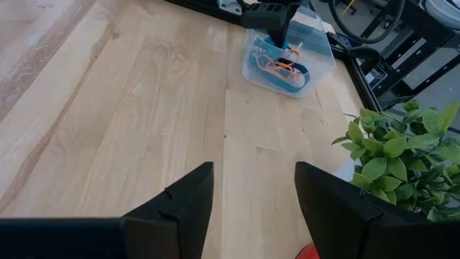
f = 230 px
[request] What's the forward offset of the plant from the fingertips along the tool axis (inches)?
[reply] 3.8 inches
[request] Which direction, left or right, aligns the end effector with the plant?
[reply] right
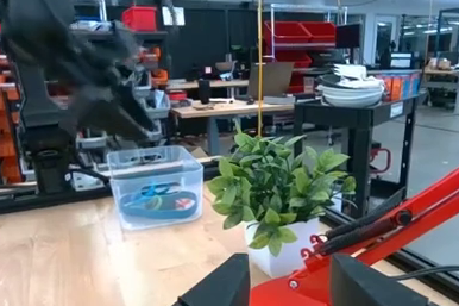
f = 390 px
[request] What's the forward offset of the plant from the fingertips along the tool axis (inches)?
[reply] 10.7 inches
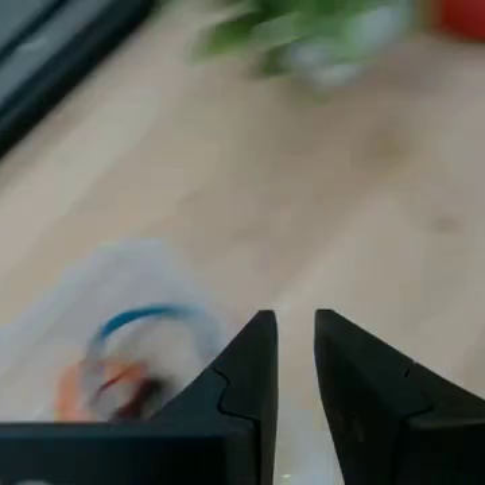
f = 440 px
[request] What's the forward offset of the small potted plant located at (315,39) from the fingertips along the tool axis (inches)?
[reply] 4.3 inches
